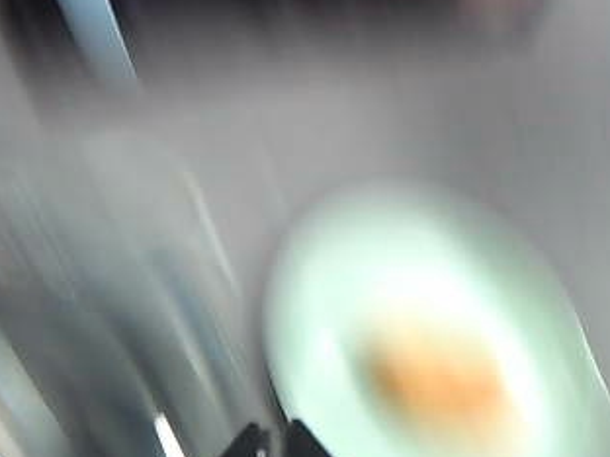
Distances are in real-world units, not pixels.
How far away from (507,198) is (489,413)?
0.177 m

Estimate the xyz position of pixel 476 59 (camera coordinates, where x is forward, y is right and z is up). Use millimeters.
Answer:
(739, 141, 140)

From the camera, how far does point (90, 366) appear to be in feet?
1.646

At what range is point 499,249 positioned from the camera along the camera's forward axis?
2.111 ft

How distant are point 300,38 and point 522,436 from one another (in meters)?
0.347

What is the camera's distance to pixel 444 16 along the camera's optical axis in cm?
73.9

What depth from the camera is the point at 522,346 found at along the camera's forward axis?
23.62 inches

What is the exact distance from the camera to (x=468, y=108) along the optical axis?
2.324 feet

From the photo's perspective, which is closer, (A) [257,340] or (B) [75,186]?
(A) [257,340]

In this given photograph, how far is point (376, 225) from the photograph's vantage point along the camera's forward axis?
63.4 centimetres

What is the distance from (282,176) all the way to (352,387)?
16.6 centimetres

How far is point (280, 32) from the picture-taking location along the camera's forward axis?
2.305 ft

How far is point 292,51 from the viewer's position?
2.292 feet

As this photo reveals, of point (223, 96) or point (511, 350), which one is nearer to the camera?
point (511, 350)

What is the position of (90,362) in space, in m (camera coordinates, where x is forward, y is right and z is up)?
(0.504, -0.122, -0.076)

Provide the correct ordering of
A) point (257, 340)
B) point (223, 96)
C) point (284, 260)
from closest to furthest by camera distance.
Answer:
point (257, 340) → point (284, 260) → point (223, 96)

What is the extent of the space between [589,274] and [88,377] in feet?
1.191

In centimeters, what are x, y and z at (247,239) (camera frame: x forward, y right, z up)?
(60.7, -4.0, -0.7)

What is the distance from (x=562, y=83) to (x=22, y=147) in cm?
43.4

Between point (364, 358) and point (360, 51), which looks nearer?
point (364, 358)

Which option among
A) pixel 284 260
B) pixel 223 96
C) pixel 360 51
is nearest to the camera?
pixel 284 260

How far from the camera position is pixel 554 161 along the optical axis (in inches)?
27.51
